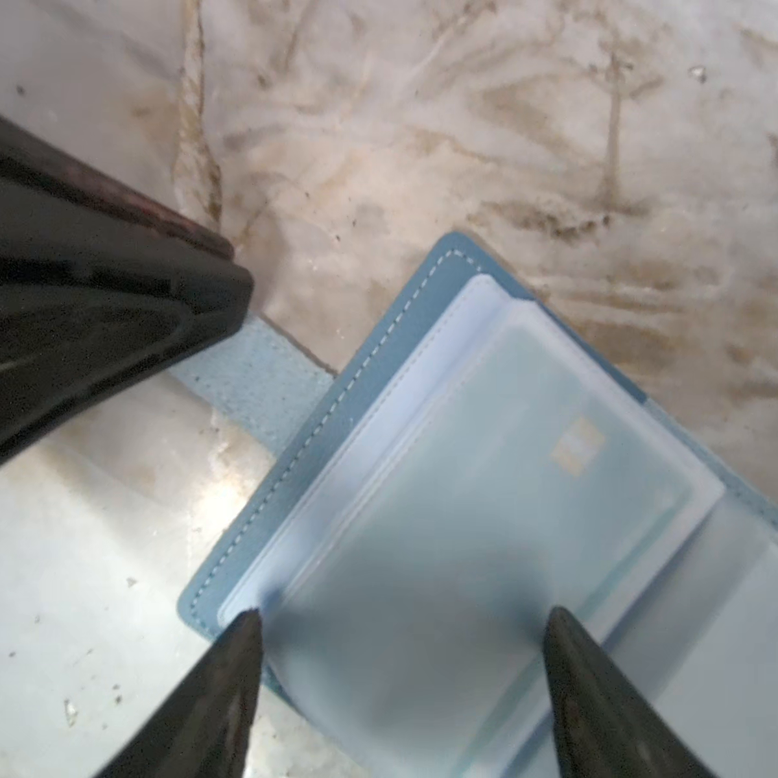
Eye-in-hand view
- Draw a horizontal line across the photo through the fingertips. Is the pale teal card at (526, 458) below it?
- No.
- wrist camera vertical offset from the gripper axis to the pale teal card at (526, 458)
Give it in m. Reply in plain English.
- Should be 0.032m up.
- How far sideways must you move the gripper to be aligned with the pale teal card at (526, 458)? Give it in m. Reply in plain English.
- For the pale teal card at (526, 458): 0.026m right.
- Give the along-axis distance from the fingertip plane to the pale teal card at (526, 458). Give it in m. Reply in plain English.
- Around 0.016m forward.
